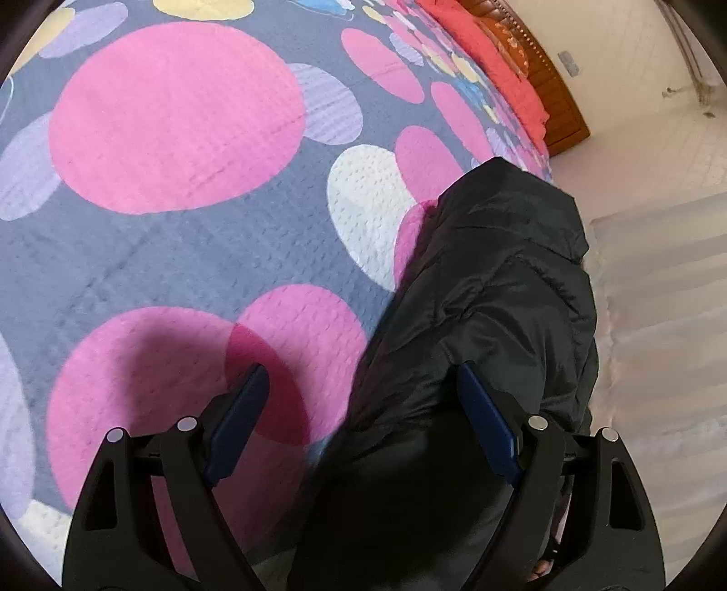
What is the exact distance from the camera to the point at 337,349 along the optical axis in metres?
0.138

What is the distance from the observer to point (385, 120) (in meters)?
0.214

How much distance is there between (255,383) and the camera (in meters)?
0.092

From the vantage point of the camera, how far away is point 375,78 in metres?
0.223

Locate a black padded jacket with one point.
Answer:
(509, 273)

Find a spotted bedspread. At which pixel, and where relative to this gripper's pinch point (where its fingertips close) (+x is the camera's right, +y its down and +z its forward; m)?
(182, 255), offset (-0.075, -0.051, -0.034)

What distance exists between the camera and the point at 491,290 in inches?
5.13

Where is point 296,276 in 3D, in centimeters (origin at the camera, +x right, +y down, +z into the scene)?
(-3.3, -0.9, 13.2)

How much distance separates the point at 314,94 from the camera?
0.164m

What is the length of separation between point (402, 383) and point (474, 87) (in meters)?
0.715

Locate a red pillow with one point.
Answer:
(491, 59)

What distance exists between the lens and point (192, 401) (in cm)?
8.8

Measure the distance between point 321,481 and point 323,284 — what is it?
0.327ft

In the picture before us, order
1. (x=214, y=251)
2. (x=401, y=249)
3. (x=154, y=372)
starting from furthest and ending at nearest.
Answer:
1. (x=401, y=249)
2. (x=214, y=251)
3. (x=154, y=372)

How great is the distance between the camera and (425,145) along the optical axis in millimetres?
246

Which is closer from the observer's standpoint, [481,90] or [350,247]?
[350,247]

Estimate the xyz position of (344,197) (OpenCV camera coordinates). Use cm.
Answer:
(-1.2, -5.9, 16.4)

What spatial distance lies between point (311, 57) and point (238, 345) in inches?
9.04

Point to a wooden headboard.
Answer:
(545,77)

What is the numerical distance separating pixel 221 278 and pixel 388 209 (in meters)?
0.122

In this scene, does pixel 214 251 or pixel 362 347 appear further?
pixel 362 347
